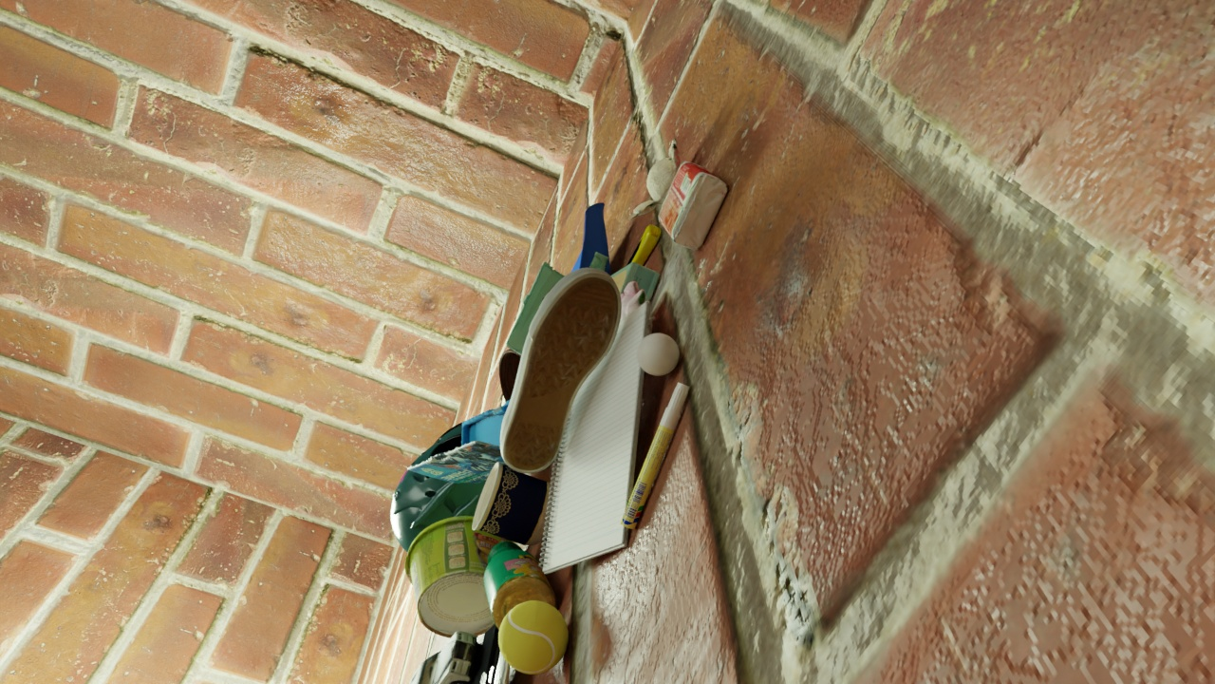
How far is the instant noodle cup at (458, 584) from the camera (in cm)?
112.9
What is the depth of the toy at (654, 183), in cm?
107.8
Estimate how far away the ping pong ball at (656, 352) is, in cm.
81.9
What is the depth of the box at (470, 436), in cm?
113.8
